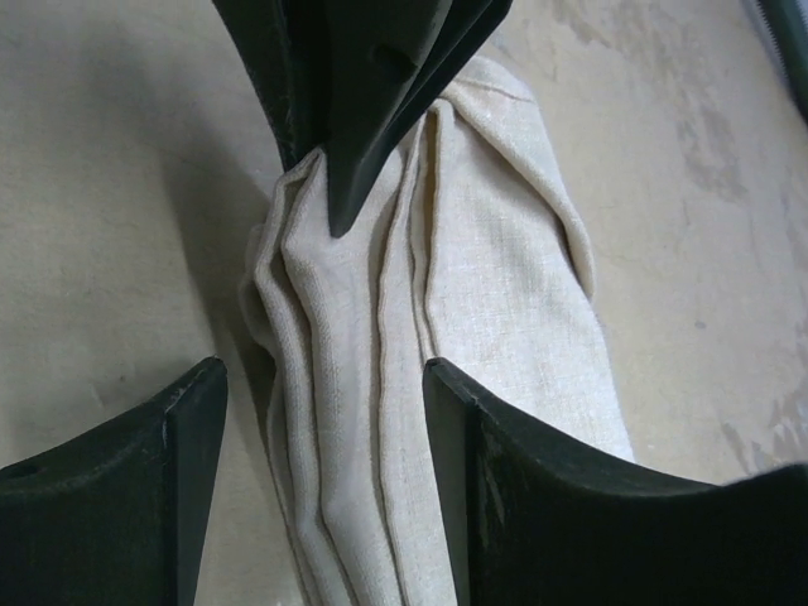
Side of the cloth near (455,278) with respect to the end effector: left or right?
I'd say right.
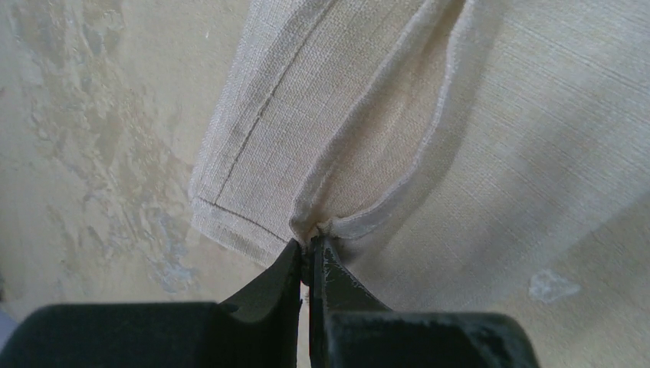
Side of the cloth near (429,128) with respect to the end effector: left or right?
I'd say right.
